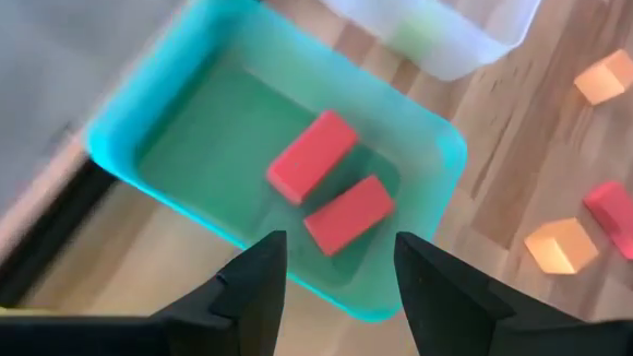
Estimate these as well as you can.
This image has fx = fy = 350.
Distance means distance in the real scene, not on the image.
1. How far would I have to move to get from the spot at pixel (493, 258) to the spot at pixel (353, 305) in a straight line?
~12.1 centimetres.
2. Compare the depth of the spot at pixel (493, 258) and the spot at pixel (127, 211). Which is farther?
The spot at pixel (493, 258).
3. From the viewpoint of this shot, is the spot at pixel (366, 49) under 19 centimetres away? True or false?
False.
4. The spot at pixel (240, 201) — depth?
~24.6 centimetres.
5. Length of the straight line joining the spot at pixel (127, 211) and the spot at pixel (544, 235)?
~30.4 centimetres.
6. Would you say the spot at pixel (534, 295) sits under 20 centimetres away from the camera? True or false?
False.
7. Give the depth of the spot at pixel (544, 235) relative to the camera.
~27.0 centimetres.
